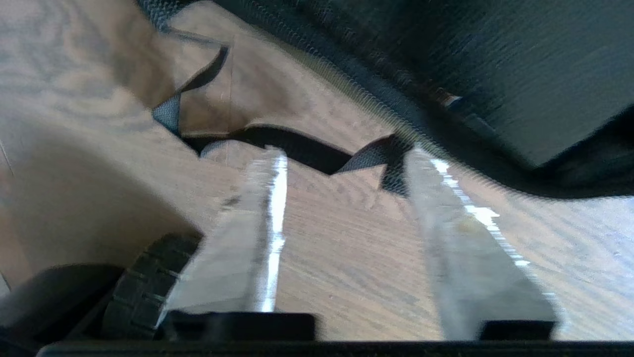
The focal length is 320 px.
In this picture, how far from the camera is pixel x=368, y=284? Around 0.367m.
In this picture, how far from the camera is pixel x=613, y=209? Around 0.250m.
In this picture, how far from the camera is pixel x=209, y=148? Around 0.319m.
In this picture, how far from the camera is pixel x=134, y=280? Around 0.305m.
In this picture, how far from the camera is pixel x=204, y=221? Around 0.380m.
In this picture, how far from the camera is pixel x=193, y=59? Around 0.274m.
